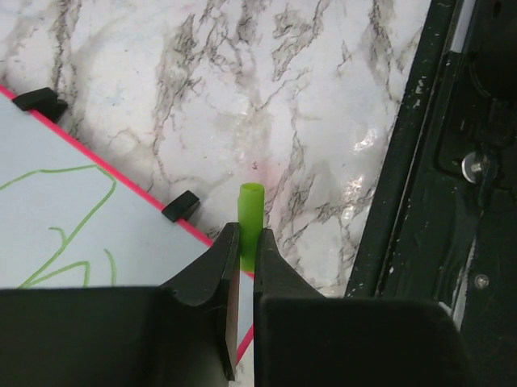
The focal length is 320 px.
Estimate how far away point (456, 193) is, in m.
0.274
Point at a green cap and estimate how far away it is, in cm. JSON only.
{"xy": [250, 203], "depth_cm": 13.6}
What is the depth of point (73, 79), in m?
0.288
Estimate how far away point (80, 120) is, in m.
0.284
